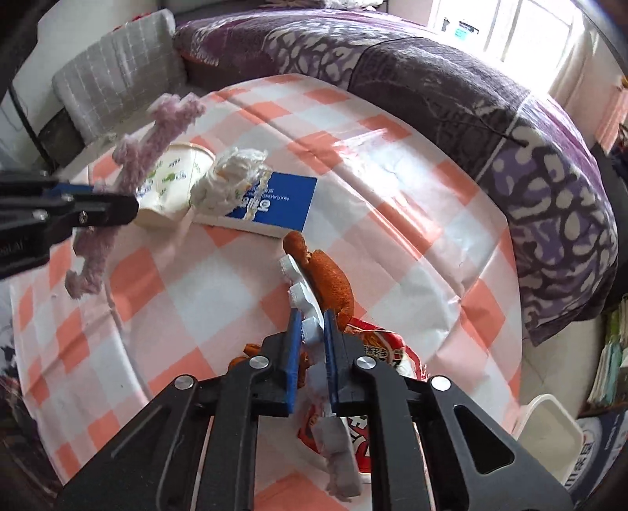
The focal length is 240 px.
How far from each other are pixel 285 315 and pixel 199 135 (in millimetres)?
253

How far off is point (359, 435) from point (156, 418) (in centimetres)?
9.4

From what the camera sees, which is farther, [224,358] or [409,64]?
[409,64]

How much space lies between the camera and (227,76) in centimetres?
59.7

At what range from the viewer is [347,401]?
0.07 m

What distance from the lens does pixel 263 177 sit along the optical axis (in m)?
0.20

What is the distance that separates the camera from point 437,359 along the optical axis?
148 millimetres

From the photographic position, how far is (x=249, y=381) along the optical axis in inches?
2.70

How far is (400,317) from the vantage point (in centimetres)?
16.5

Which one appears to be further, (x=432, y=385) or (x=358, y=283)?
(x=358, y=283)

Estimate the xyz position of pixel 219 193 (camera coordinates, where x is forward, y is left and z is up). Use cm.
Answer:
(16.1, 6.8, 4.5)

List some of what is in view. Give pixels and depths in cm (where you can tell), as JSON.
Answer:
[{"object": "red snack wrapper", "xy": [389, 353], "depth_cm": 10.8}, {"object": "crumpled tissue", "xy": [231, 176], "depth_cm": 16.2}, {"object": "blue packet", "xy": [274, 204], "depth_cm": 18.6}, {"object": "white bin", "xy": [550, 429]}, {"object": "grey checked cushion", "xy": [118, 79]}]

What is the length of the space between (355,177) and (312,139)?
0.07m

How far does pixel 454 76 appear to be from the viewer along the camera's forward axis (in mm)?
236

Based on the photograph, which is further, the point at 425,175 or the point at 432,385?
the point at 425,175

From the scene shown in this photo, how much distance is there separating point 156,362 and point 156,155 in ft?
0.48

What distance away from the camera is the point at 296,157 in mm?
227

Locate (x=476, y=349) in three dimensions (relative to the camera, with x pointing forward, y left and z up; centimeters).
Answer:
(15.9, -13.6, -7.8)
